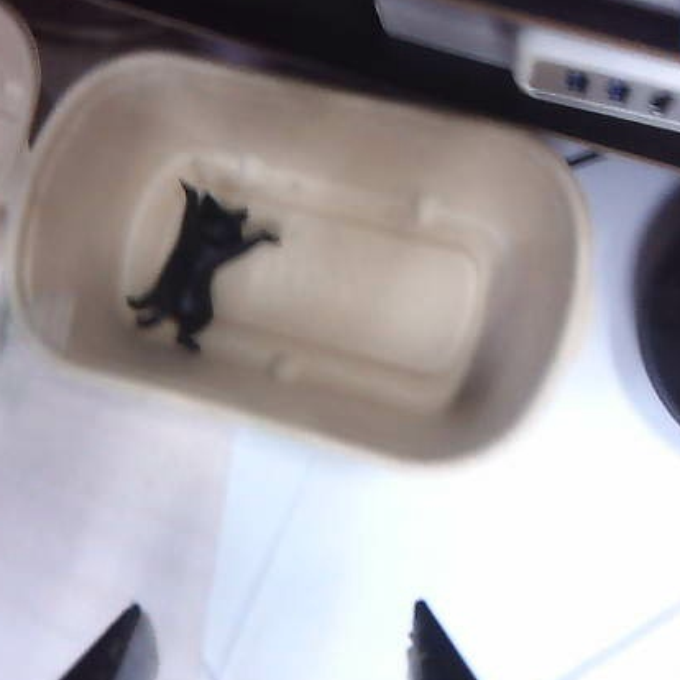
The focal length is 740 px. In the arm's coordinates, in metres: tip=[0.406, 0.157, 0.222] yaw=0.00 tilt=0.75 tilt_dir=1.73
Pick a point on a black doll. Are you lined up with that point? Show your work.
Black doll: pixel (211, 240)
Going straight down, the gripper lands at: (405, 517)
Gap right in the image ≈ -0.071 m
Gap up in the image ≈ 0.099 m
Image right, in the arm's axes = (cos(yaw), sin(yaw)) = (cos(0.00), sin(0.00)) = (1.000, 0.000)
Image up, in the arm's axes = (-sin(yaw), cos(yaw)) = (0.000, 1.000)
Move = gap right × image right + gap up × image up = -0.071 × (1.000, 0.000) + 0.099 × (0.000, 1.000) = (-0.071, 0.099) m
New position = tip + move = (0.406, 0.157) + (-0.071, 0.099) = (0.335, 0.256) m
Length of the move = √((-0.071)² + 0.099²) = 0.122 m
Lined up (within 0.02 m)? 0.122 ≥ 0.02, so no
